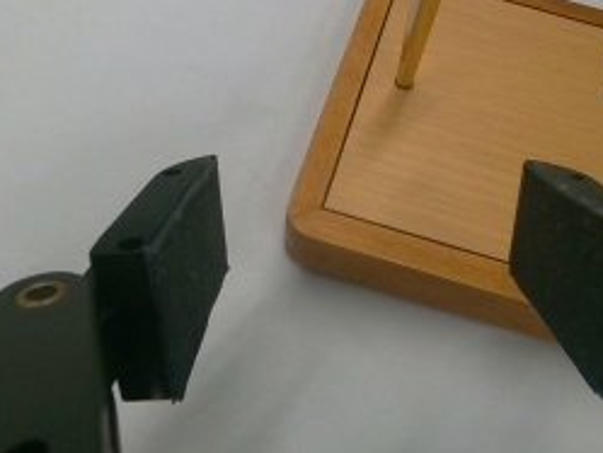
Operator: The spot at x=512, y=124 or the spot at x=177, y=287: which one is nearer the camera?
Options: the spot at x=177, y=287 | the spot at x=512, y=124
Robot: the spot at x=177, y=287
Operator: How far off is the spot at x=90, y=170 from whoever took this picture?
Options: 158mm | 110mm
Robot: 158mm
Operator: 80mm: is the thin brass pin at x=420, y=23 farther than that from the camera?
Options: Yes | No
Robot: Yes
Operator: Estimate the true distance between the spot at x=90, y=170 and the thin brass pin at x=420, y=23.
Options: 56mm | 104mm | 30mm
Robot: 104mm
Operator: what depth is the spot at x=240, y=282 at
Options: 143mm | 93mm
Robot: 143mm
Operator: Given the spot at x=487, y=296 and the spot at x=509, y=93, return the one closer to the camera.
Options: the spot at x=509, y=93 | the spot at x=487, y=296
Robot: the spot at x=487, y=296
Operator: What's the distance from my viewpoint to the spot at x=446, y=132?
Options: 24mm | 44mm | 148mm | 81mm
Robot: 148mm
